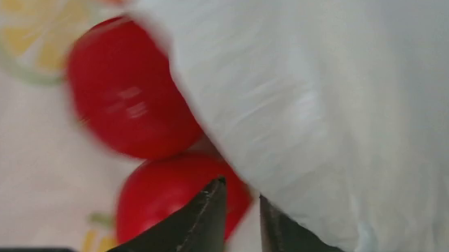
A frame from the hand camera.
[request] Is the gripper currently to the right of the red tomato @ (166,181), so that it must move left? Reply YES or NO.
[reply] YES
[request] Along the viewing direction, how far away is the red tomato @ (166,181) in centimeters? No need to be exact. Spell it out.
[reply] Eighteen centimetres
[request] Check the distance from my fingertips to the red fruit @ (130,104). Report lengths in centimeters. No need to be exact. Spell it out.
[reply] Six centimetres
